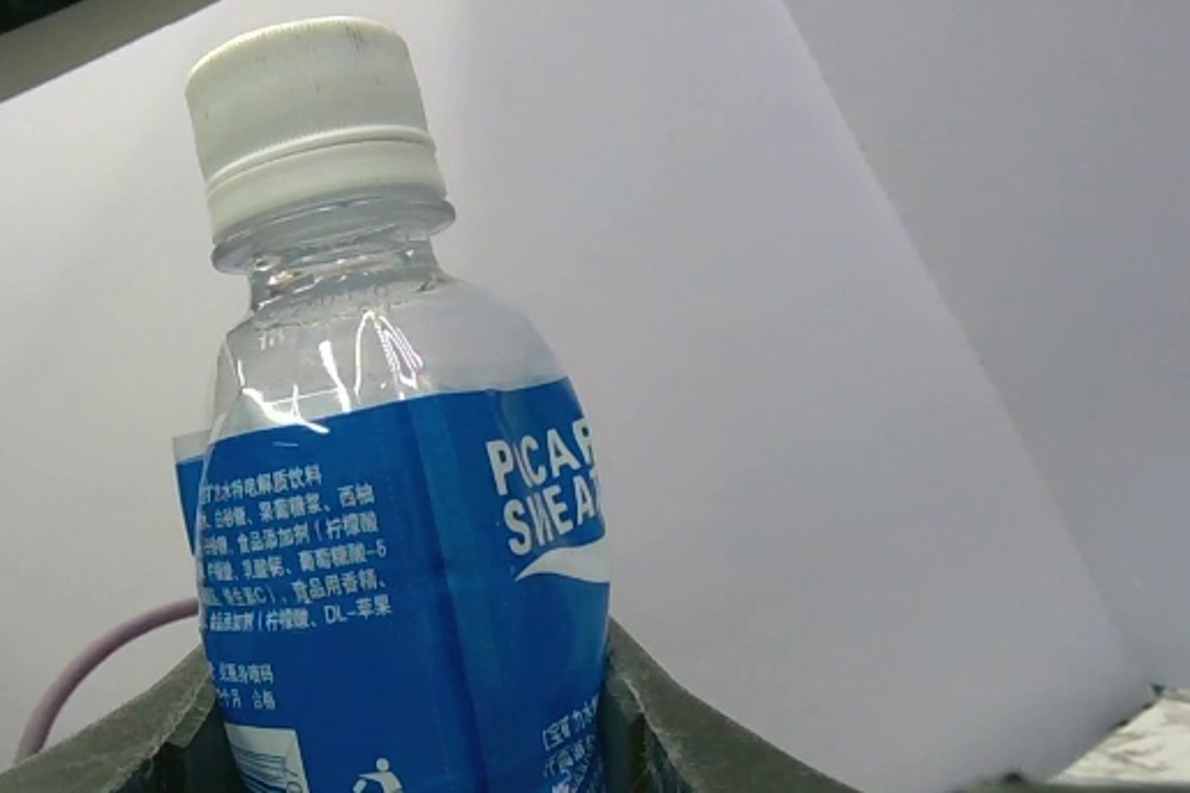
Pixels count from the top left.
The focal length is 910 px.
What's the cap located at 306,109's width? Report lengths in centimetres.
2.8
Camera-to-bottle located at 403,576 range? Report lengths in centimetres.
9.5
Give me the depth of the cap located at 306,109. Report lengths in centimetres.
10.5
